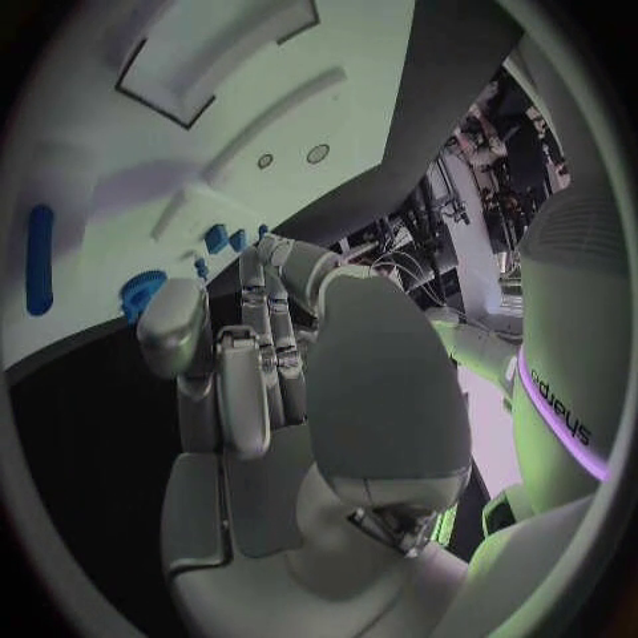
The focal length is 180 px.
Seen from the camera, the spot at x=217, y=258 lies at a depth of 23.6 cm.
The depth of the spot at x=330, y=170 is 17.9 cm.
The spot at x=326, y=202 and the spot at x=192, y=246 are 20.7 cm apart.
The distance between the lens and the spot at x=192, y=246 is 16.6 cm.
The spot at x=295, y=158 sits 13.2 cm from the camera.
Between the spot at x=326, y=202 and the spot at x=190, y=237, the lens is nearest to the spot at x=190, y=237.
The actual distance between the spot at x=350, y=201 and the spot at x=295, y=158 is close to 21.1 cm.
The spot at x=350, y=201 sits 31.3 cm from the camera.
